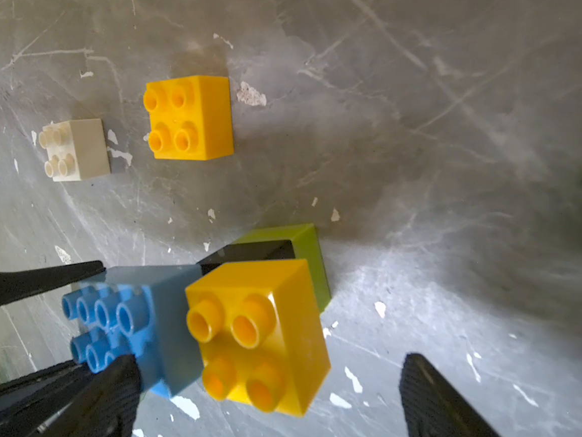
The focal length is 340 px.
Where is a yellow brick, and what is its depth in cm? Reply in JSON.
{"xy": [253, 311], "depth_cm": 8.4}
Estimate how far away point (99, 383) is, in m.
0.079
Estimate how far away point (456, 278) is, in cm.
11.4
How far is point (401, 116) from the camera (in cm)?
11.5
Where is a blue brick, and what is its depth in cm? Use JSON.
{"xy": [133, 309], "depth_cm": 9.7}
